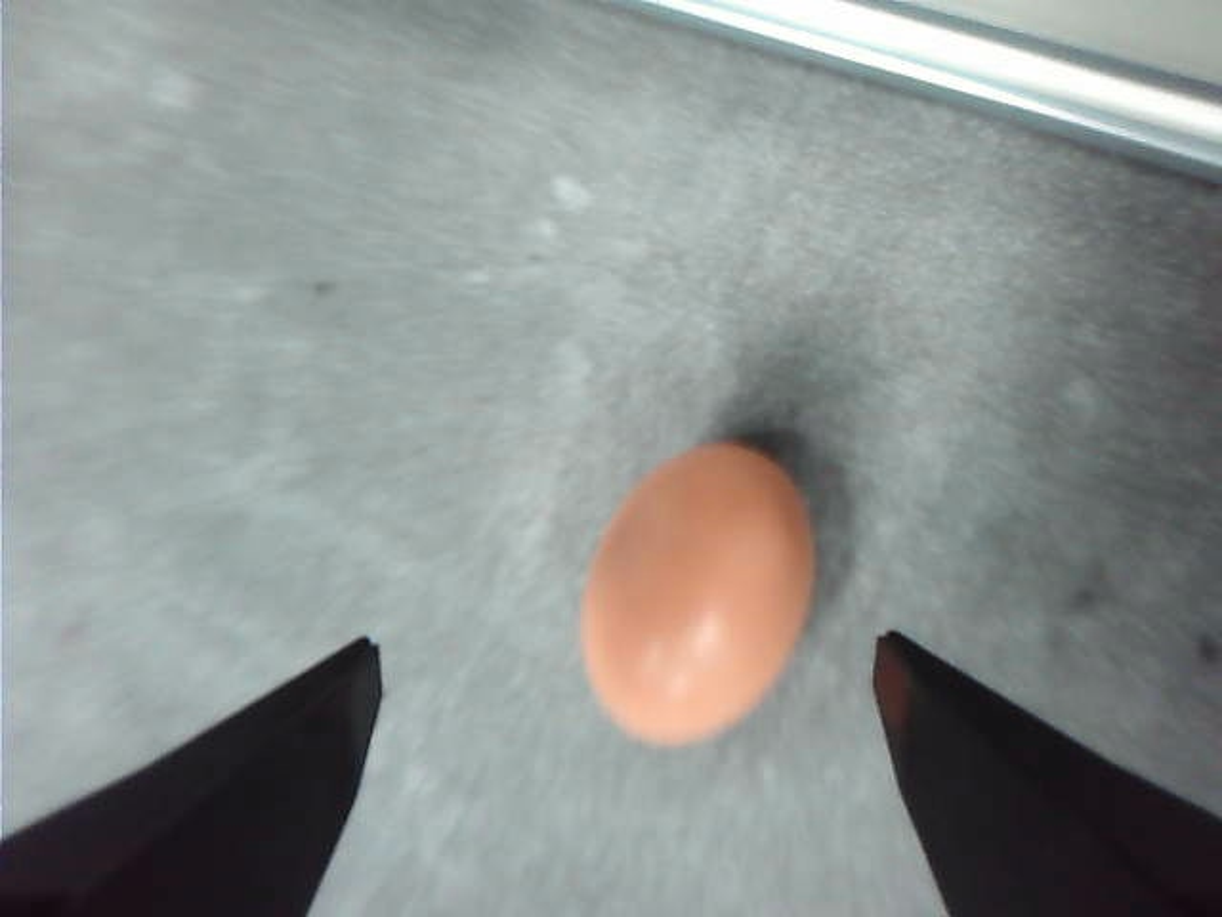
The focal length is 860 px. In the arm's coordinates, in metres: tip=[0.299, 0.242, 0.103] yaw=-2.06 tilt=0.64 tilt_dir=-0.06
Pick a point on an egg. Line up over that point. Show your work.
Egg: pixel (701, 595)
Where the gripper would land: (686, 657)
Offset right in the picture: about 0.003 m
Offset up in the picture: about 0.012 m
Picture right, in the arm's axes = (cos(yaw), sin(yaw)) = (cos(-2.06), sin(-2.06)) = (-0.470, -0.883)
Picture up, in the arm's axes = (-sin(yaw), cos(yaw)) = (0.883, -0.470)
Move = offset right * picture right + offset up * picture up = 0.003 * (-0.470, -0.883) + 0.012 * (0.883, -0.470) = (0.009, -0.008) m
Target = tip + move = (0.299, 0.242) + (0.009, -0.008) = (0.308, 0.234) m
Distance to move = sqrt(0.009^2 + (-0.008)^2) = 0.012 m
Lined up before moving (within 0.02 m)? 0.012 < 0.02, so yes
